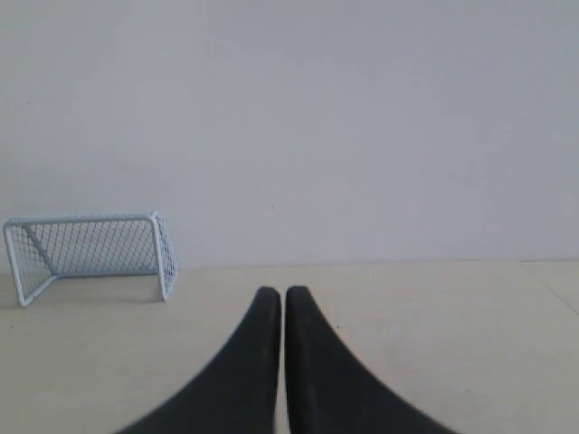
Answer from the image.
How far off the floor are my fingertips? Roughly 9.7 in.
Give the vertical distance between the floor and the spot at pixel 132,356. Roughly 0.0 in.
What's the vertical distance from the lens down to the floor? Roughly 12.3 in.
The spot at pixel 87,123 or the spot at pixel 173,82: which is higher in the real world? The spot at pixel 173,82.
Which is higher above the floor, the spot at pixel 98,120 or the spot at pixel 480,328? The spot at pixel 98,120.
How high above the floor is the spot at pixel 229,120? Roughly 9.2 in.
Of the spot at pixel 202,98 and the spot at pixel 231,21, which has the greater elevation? The spot at pixel 231,21.
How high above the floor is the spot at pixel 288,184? Roughly 5.4 in.
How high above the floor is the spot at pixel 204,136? Roughly 8.3 in.
